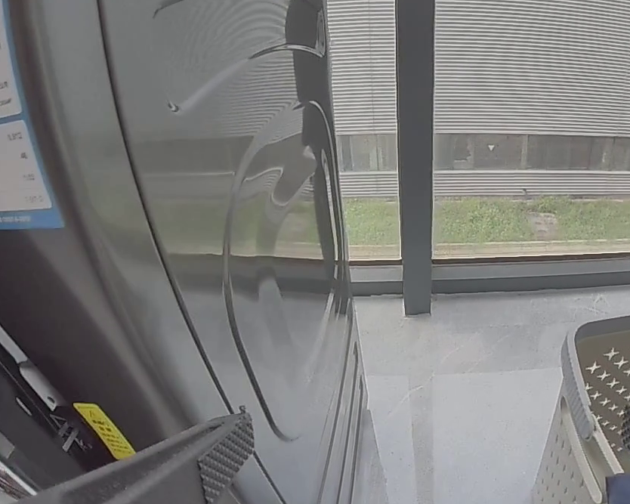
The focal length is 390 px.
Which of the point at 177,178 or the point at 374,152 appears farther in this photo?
the point at 374,152

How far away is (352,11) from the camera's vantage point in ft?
2.35

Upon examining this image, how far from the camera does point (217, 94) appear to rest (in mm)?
197

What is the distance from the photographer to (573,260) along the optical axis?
35.99 inches

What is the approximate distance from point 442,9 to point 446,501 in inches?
36.44

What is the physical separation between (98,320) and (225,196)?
0.304 ft

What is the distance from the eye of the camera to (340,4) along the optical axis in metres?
0.72

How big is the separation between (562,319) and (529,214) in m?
0.28

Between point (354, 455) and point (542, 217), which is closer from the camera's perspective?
point (354, 455)

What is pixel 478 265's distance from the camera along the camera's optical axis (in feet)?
3.20

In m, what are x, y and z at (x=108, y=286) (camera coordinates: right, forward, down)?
(-0.073, 0.137, 0.013)

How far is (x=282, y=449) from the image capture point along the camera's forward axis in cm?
28.4

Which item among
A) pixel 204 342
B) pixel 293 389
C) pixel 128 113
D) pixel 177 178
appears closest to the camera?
pixel 128 113

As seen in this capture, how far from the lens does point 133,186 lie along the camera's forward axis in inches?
5.63

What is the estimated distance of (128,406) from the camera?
0.17m

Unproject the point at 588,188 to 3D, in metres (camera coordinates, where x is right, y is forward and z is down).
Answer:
(0.683, 0.824, -0.157)

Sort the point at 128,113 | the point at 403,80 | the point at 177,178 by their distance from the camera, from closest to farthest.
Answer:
the point at 128,113 → the point at 177,178 → the point at 403,80

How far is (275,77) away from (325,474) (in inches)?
15.30

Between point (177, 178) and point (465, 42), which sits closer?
point (177, 178)

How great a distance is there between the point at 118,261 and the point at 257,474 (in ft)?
0.56

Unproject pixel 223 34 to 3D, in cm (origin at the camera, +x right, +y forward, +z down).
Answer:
(-5.3, 19.5, -11.2)

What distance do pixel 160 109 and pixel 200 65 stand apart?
0.129 feet

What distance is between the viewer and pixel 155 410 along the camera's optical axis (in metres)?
0.17
